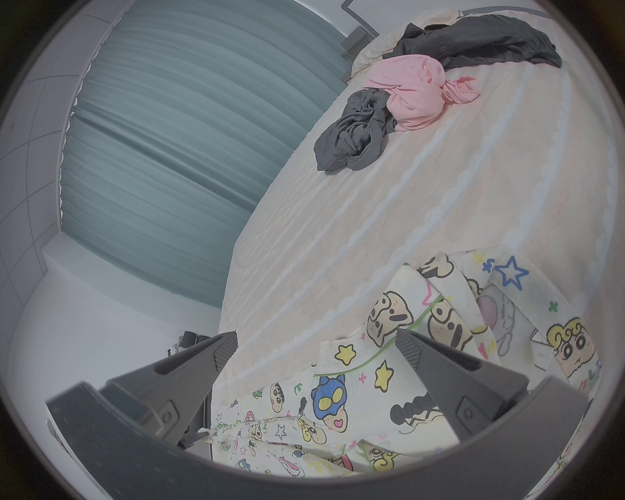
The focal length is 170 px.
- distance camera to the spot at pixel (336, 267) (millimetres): 248
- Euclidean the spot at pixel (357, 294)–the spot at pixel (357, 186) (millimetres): 195
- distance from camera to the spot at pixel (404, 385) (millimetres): 90
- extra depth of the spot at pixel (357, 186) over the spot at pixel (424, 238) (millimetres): 135
